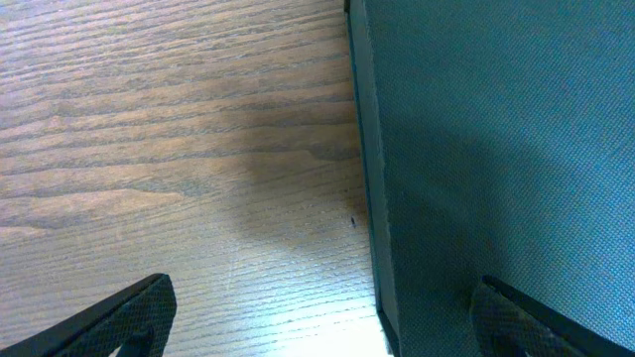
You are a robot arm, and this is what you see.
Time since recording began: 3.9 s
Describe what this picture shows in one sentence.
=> A dark blue-green, cloth-textured object with a raised edge lies on a brown wooden surface, with two dark gripper fingers at the bottom corners.
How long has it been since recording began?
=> It has been 3.9 seconds since recording began.
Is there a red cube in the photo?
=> No, there isn't one.
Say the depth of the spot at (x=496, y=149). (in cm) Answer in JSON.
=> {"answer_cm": 9.8}
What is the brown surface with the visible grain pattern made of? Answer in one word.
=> Wood
